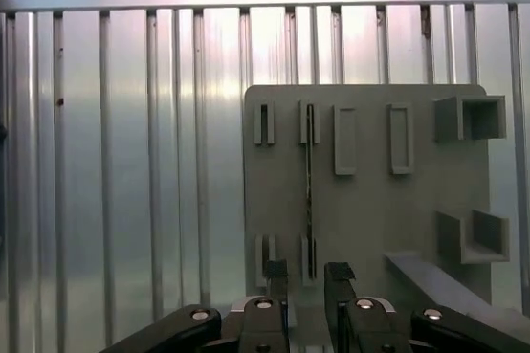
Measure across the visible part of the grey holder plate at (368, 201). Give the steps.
Actual span ≈ 20.4 cm
Opposite edges: (246, 215), (487, 211)
Span in pixels = sqrt((487 - 246)^2 + (215 - 211)^2) = 241 px
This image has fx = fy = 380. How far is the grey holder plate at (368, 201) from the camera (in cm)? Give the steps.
Distance = focal length * actual span / span in pixels = 380 * 20.4 / 241 = 32.2 cm
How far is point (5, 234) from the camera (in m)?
0.31
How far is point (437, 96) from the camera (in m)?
0.32
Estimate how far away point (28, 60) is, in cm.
32.0
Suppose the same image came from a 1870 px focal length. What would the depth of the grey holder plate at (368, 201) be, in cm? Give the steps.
Distance = focal length * actual span / span in pixels = 1870 * 20.4 / 241 = 158.3 cm
